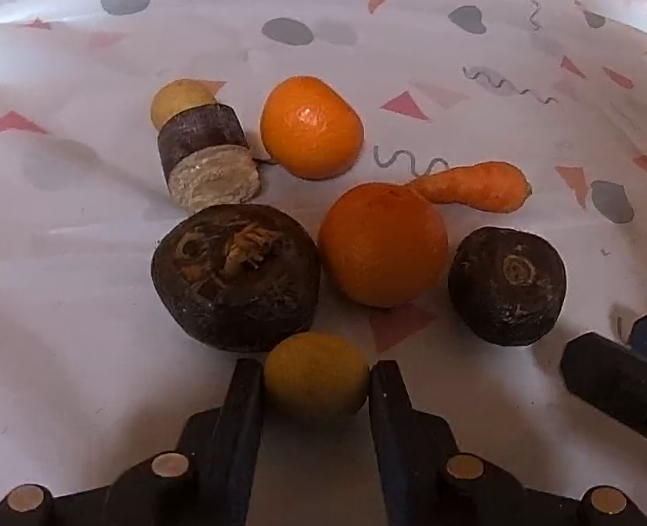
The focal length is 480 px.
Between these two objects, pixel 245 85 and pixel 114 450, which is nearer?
pixel 114 450

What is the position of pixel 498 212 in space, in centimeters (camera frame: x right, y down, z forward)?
(7.2, -2.0, 18.8)

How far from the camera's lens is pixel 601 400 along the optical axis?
11.1 centimetres

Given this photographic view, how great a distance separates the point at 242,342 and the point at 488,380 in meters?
0.076

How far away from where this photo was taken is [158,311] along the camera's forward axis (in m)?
0.133

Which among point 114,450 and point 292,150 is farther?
point 292,150

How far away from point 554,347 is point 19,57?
0.270 metres

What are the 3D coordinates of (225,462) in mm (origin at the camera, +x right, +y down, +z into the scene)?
(-18, 36, 81)

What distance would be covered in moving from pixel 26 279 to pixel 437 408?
13.0cm

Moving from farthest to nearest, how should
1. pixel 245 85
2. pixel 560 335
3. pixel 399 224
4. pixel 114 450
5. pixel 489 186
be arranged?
1. pixel 245 85
2. pixel 489 186
3. pixel 560 335
4. pixel 399 224
5. pixel 114 450

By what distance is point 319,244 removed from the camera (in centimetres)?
14.2

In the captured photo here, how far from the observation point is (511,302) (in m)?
0.139

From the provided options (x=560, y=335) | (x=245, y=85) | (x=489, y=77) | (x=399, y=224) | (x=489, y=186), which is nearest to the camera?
(x=399, y=224)

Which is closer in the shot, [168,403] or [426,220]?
[168,403]

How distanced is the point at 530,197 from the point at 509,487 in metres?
0.159

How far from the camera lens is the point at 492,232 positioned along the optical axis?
0.515ft

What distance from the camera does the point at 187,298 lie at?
120 mm

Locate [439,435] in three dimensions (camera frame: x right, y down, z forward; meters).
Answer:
(0.023, 0.035, 0.091)

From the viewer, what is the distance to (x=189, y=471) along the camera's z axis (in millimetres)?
77

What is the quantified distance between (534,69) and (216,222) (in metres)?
0.264

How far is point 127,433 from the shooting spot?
0.359 ft

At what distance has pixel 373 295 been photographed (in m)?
0.138

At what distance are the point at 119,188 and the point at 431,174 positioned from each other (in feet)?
0.388
